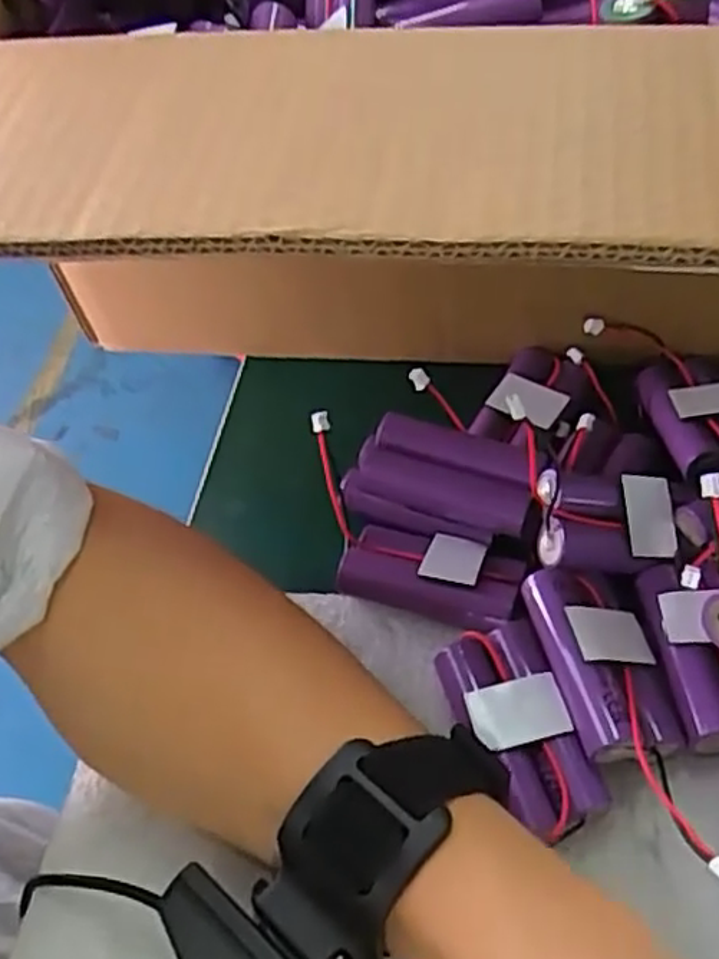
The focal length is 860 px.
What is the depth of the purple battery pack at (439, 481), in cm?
33.4
